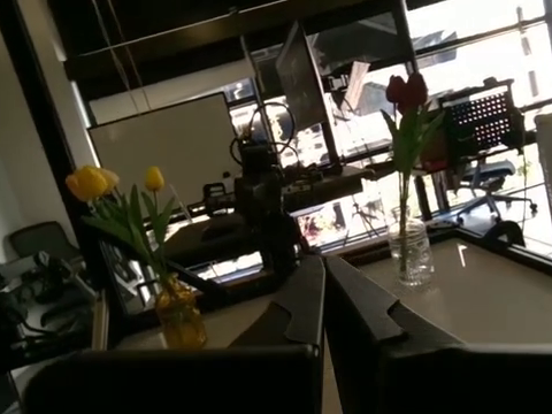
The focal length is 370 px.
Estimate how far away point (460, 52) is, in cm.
375.2
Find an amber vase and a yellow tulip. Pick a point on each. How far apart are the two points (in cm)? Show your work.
Amber vase: at (177, 312), depth ≈ 59.1 cm
Yellow tulip: at (154, 178), depth ≈ 67.6 cm
Gap in the image plane ≈ 22.9 cm
Depth gap = 67.6 - 59.1 = 8.5 cm
Total distance = √(gap in the image plane² + depth gap²) = √(22.9² + 8.5²) = 24.4 cm
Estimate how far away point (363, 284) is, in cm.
8.3
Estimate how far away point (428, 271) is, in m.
0.62
